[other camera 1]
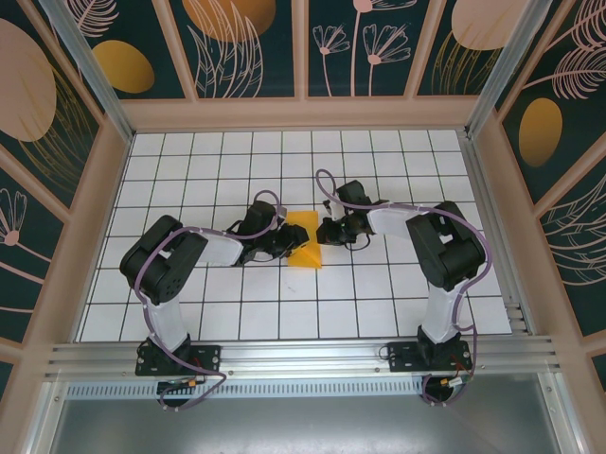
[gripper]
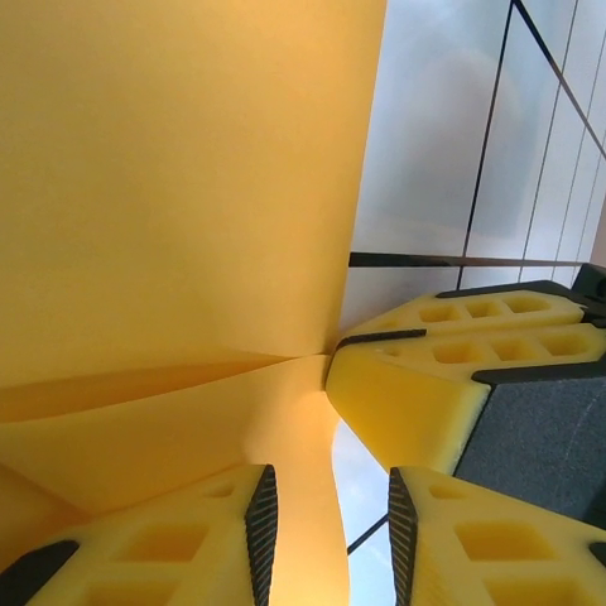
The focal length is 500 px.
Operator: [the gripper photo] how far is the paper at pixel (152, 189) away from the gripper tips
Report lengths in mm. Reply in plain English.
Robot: approx 62 millimetres
